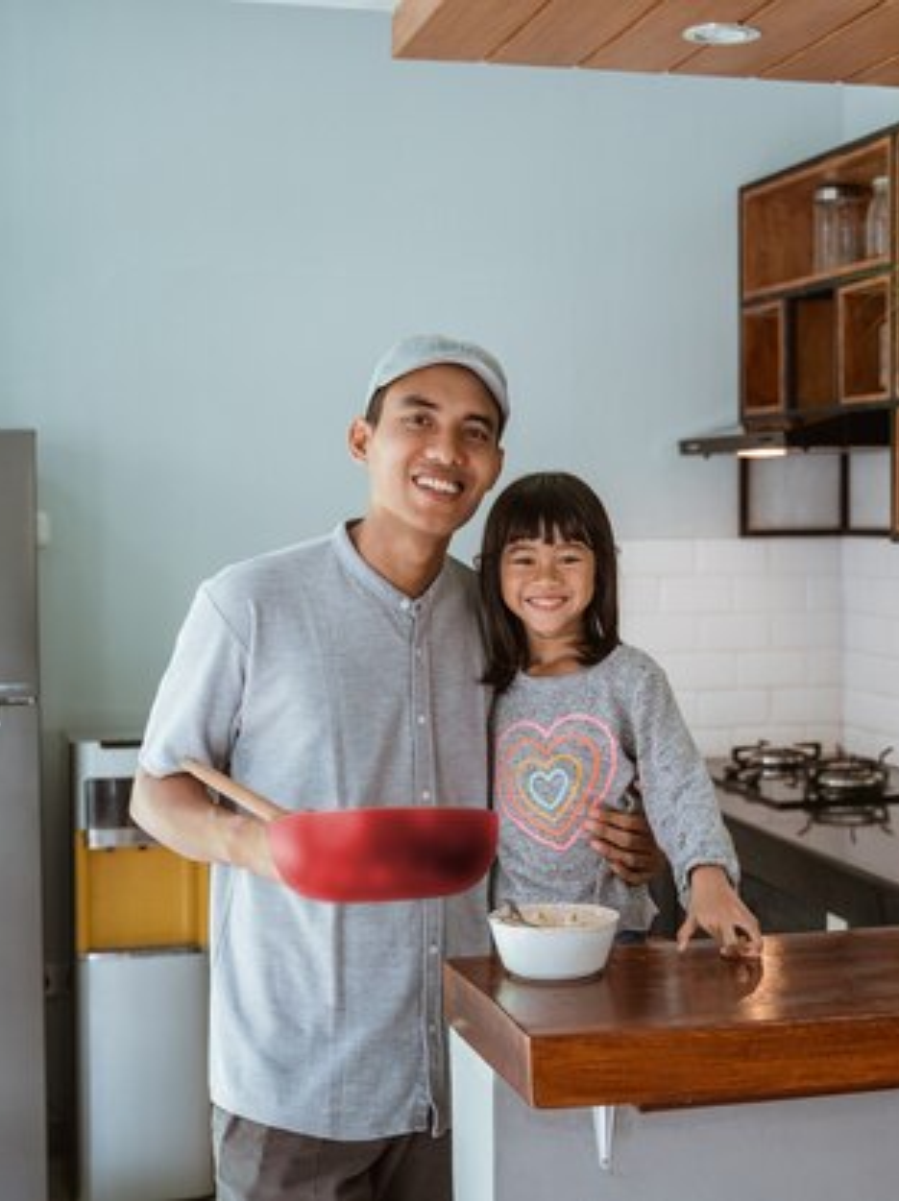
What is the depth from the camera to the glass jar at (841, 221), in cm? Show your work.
Edges: (838, 182), (838, 269)
Physical span across the view ~ 23.5 cm
Apparent span = 269 - 182 = 87 px
Focal length ~ 1920 px
Distance from the camera = focal length * physical span / apparent span = 1920 * 23.5 / 87 = 518.6 cm
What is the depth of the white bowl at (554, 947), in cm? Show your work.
Edges: (490, 932), (618, 932)
Physical span across the view ~ 15.5 cm
Apparent span = 618 - 490 = 128 px
Distance from the camera = focal length * physical span / apparent span = 1920 * 15.5 / 128 = 232.5 cm
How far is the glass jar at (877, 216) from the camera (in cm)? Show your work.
Edges: (877, 175), (877, 258)
Physical span across the view ~ 21.7 cm
Apparent span = 258 - 175 = 83 px
Distance from the camera = focal length * physical span / apparent span = 1920 * 21.7 / 83 = 502.0 cm
